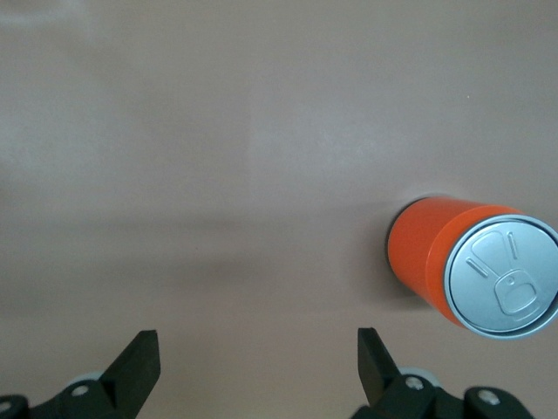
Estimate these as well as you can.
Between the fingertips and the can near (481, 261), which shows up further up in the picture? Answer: the can near (481, 261)
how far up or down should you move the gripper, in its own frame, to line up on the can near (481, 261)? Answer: 34mm down
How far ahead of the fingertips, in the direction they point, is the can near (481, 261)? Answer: 256mm
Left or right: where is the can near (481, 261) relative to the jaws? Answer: right
